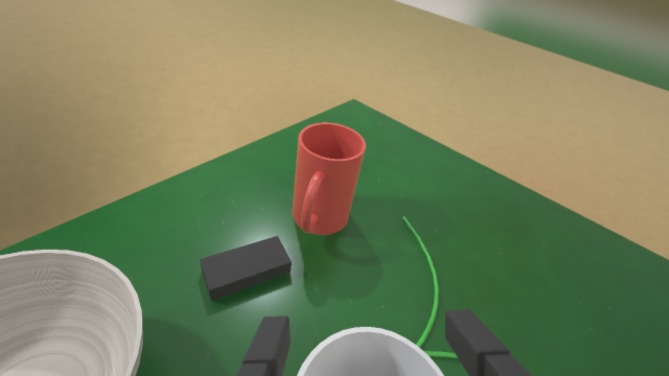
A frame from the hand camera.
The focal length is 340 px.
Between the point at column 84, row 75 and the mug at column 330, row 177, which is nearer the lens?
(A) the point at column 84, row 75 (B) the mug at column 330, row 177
(B) the mug at column 330, row 177
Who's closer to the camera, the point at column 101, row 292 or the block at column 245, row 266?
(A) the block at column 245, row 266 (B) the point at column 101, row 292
(B) the point at column 101, row 292
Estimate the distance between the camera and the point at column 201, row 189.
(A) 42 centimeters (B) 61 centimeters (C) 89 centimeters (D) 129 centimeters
(A) 42 centimeters
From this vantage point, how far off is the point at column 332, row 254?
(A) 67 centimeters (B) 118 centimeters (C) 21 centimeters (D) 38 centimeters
(D) 38 centimeters
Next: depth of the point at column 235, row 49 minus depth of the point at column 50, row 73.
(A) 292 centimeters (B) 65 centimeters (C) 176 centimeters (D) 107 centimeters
(B) 65 centimeters
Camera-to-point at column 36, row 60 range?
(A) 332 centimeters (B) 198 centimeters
(B) 198 centimeters
